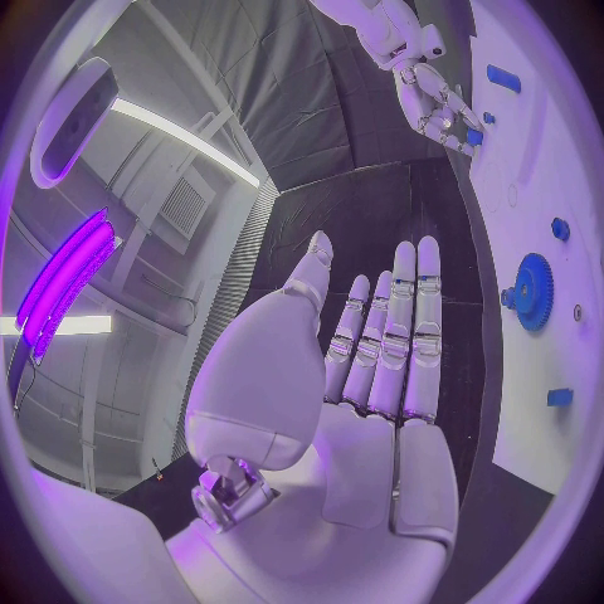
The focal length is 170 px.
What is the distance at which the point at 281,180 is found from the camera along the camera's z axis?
4.295ft

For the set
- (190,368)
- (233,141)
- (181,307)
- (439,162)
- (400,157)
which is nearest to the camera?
(439,162)

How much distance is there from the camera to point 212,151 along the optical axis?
3.908 ft

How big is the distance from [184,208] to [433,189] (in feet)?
8.00

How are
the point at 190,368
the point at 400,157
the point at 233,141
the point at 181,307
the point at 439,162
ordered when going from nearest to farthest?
the point at 439,162, the point at 400,157, the point at 190,368, the point at 181,307, the point at 233,141

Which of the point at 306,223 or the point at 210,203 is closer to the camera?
the point at 306,223

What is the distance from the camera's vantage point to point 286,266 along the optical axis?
1055 mm

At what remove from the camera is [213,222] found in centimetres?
198.8

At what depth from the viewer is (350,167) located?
109.4 cm

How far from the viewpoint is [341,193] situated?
3.421 ft

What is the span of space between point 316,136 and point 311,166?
0.667 feet

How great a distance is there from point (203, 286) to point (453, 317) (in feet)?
6.60

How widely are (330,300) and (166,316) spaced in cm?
175.6

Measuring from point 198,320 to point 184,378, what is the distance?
46.7cm

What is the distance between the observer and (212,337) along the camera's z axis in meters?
1.24

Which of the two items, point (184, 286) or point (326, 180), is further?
point (184, 286)

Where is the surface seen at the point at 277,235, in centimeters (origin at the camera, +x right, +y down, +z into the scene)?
(-20.4, -40.9, 122.2)

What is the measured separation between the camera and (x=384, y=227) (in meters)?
0.79

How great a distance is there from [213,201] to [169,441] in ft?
7.66

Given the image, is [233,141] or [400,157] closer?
[400,157]

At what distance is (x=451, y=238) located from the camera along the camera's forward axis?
58.8cm

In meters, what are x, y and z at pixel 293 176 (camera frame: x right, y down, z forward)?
(-0.090, -0.846, 1.258)

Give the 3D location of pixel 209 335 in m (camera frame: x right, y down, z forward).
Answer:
(-0.788, 0.206, 1.270)
